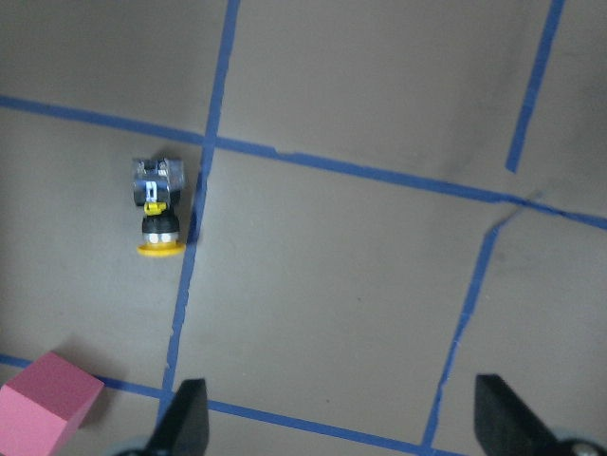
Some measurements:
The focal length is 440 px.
<question>Tell me by how much pixel (47, 329) is farther from the camera than pixel (452, 50).</question>
<answer>60mm.</answer>
<question>What's the z-distance of pixel (214, 51) from the camera?</question>
<answer>350mm.</answer>
<question>Does pixel (214, 209) fall at a range of less than 700mm from the camera? Write 1 for yes and 0 for no.</question>
<answer>1</answer>
<question>What depth would a depth sensor at the camera report for pixel (142, 336)?</question>
<answer>396mm.</answer>
<question>what is distance between pixel (142, 336) and pixel (214, 51)</question>
<answer>253mm.</answer>
<question>the depth at pixel (236, 180)?</question>
<answer>368mm.</answer>
<question>distance camera pixel (235, 50)</question>
<answer>350mm.</answer>
